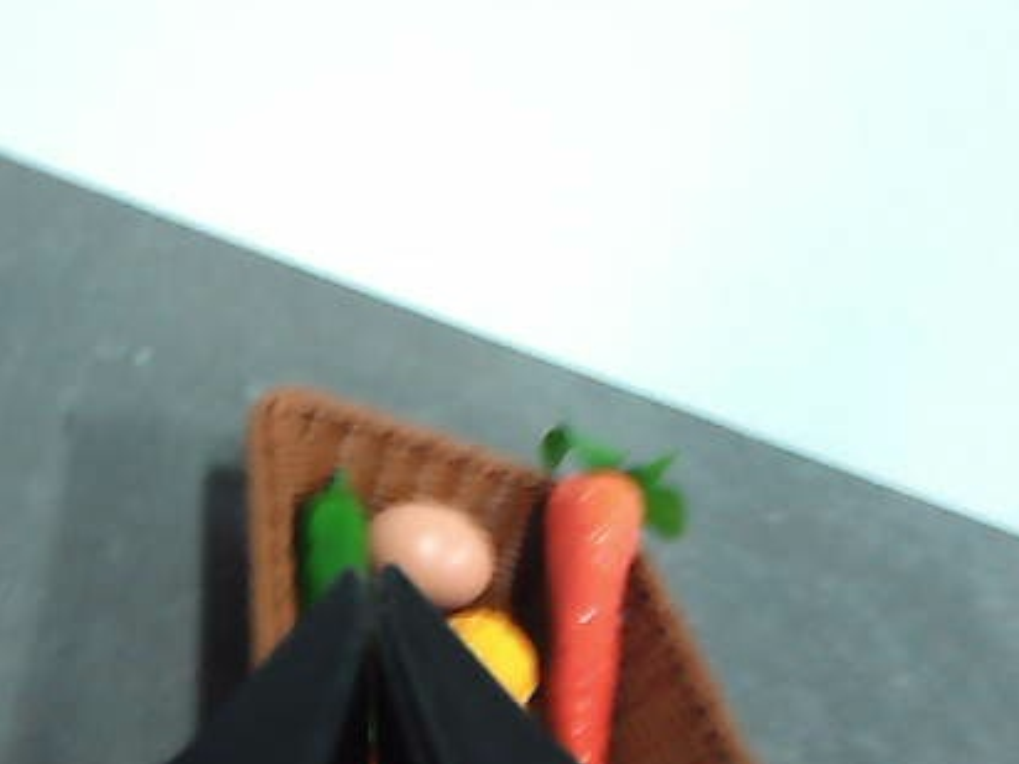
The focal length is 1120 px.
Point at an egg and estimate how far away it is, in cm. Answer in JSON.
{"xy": [434, 542], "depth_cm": 48.3}
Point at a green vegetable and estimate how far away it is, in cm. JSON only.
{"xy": [335, 535], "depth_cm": 45.8}
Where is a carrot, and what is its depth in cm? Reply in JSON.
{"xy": [597, 510], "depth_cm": 50.4}
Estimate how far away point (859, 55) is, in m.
0.79
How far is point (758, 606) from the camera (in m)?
0.68
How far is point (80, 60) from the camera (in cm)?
73.8
